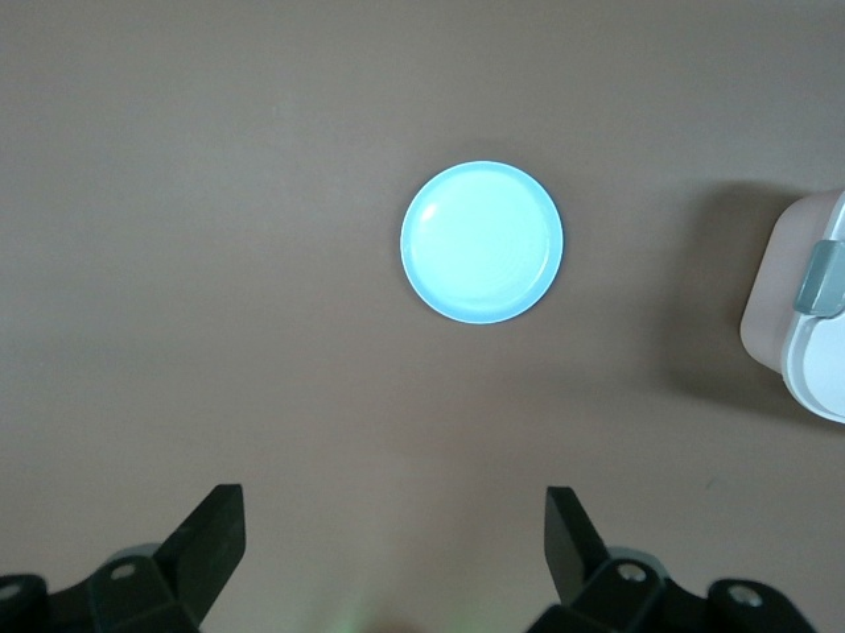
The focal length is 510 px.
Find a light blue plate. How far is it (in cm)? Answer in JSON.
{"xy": [482, 230], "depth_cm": 59.6}
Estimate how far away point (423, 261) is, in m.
0.606
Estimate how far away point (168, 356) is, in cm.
66.2
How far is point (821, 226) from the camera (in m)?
0.464
